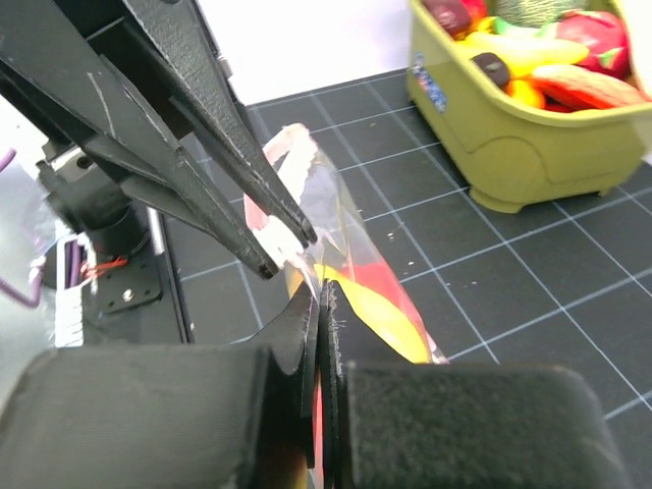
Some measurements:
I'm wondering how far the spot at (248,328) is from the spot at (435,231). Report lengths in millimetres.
267

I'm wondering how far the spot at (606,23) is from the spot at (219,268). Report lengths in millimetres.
575

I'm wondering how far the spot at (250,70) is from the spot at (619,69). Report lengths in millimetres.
560

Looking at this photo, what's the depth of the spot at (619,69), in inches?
19.8

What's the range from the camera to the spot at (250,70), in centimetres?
71.3

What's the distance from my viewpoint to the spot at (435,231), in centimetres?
52.3

